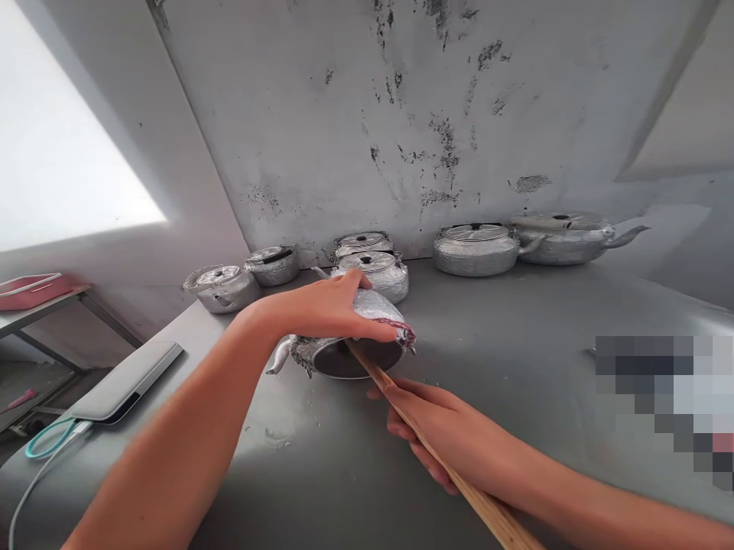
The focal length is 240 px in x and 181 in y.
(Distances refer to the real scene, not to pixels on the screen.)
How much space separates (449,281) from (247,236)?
54.9cm

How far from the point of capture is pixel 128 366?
313mm

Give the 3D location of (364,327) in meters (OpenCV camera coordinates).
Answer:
(-0.003, 0.058, 0.202)

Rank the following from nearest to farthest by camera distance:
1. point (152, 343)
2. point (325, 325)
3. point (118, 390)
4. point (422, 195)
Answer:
point (325, 325) → point (118, 390) → point (152, 343) → point (422, 195)

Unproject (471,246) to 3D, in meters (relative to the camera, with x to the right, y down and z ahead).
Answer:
(0.188, -0.070, 0.517)

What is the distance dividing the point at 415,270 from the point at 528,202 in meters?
0.305

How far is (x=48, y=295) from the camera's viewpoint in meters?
0.645

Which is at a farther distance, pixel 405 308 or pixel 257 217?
pixel 257 217

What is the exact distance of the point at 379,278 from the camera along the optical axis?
43.0 cm

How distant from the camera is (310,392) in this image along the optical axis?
0.302 m

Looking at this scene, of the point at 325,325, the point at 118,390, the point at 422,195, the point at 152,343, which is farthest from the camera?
the point at 422,195

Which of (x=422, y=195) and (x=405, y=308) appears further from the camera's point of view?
(x=422, y=195)

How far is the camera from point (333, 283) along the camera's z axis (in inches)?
10.03

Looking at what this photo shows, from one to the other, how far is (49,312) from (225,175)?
103.3 centimetres

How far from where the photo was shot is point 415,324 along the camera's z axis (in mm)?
428

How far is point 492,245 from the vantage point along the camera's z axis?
516 millimetres

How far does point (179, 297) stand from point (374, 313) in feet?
3.289

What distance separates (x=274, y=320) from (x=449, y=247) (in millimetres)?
440

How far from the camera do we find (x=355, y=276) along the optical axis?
28.1cm

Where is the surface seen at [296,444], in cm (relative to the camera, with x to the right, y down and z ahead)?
(-7.4, 24.0, 24.0)

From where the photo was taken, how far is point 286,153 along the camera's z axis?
51.9cm

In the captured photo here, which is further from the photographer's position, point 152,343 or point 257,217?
point 257,217

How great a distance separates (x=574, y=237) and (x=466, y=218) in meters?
0.201
